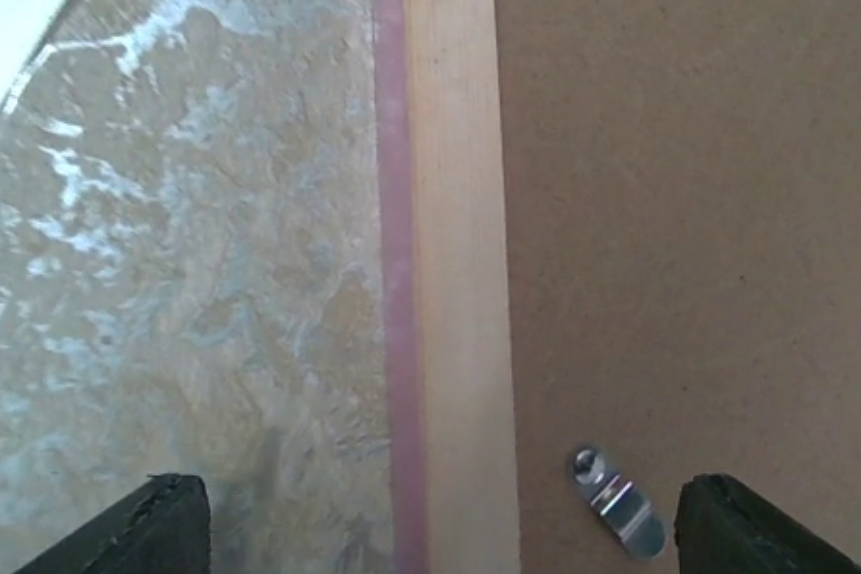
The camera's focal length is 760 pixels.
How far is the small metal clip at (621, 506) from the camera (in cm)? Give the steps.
Real size ≈ 2.4 cm
Edge pixels: (576, 453), (660, 551)
Size in the image = sqrt((660 - 576)^2 + (551 - 453)^2) = 129 px
Distance = focal length * real size / size in the image = 760 * 2.4 / 129 = 14.1 cm
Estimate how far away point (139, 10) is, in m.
0.121
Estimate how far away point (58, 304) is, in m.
0.115
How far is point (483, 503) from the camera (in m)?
0.131
